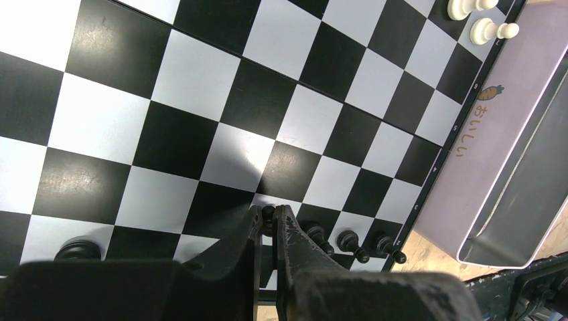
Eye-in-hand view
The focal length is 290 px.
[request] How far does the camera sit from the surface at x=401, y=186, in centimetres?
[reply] Approximately 20.5 centimetres.
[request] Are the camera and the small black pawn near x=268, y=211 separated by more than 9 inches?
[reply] Nope
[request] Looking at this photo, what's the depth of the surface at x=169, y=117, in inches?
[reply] The camera is 5.1 inches from the surface at x=169, y=117.
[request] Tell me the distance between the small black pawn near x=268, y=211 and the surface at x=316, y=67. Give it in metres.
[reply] Roughly 0.078 metres in a straight line.
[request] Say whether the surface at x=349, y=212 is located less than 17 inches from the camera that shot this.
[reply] Yep
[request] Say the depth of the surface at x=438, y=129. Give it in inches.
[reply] Close to 7.9 inches.
